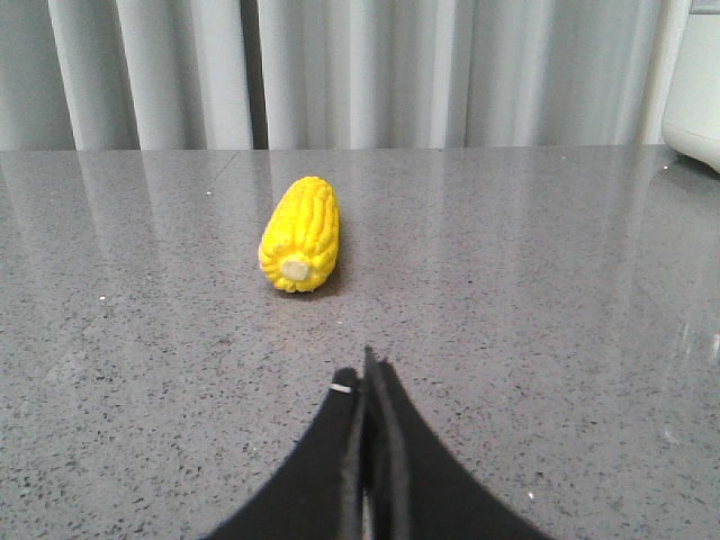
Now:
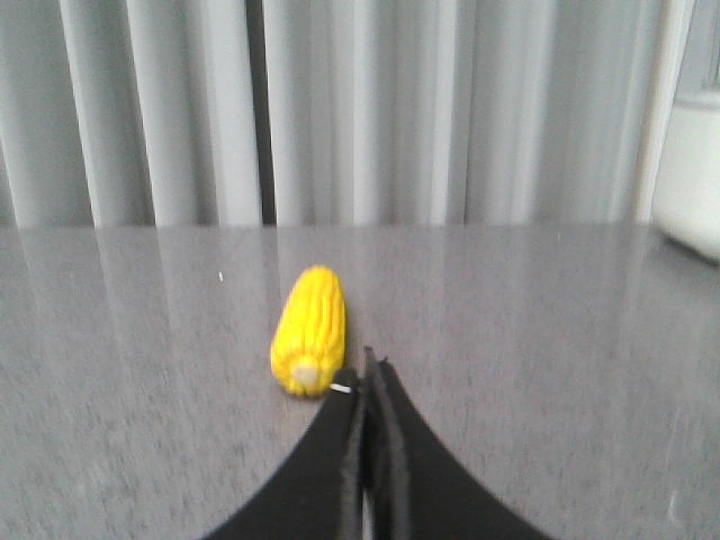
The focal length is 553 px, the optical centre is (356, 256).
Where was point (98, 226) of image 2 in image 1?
[80, 150]
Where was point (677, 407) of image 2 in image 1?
[690, 302]
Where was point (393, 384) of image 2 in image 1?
on the gripper
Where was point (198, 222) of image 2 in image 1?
[185, 147]
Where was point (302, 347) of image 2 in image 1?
[291, 242]
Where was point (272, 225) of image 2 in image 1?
[264, 149]
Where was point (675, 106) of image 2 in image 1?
[690, 13]
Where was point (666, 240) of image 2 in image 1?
[676, 158]
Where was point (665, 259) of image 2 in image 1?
[674, 175]
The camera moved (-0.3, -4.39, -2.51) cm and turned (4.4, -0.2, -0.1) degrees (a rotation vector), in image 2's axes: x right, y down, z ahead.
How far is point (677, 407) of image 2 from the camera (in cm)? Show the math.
In image 1: (690, 302)
Lens distortion: small
Corrected for the turn = (690, 302) rotated by (-4.4, 0.2, 0.1) degrees = (696, 346)
Disparity in y = 346 - 407 = -61 px
Pixels from centre = 346 - 256 = 90 px
Depth = (focal length × move down - pixels from centre × move ahead) / disparity = (553 × (-4.39) - 90 × (-2.51)) / (-61) = (-2427.67 - (-225.9)) / (-61) = -2201.77 / (-61) = 36.1 cm
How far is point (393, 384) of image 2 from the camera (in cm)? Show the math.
In image 1: it moves with the camera, so can't triangulate
Depth ≈ 10.4 cm
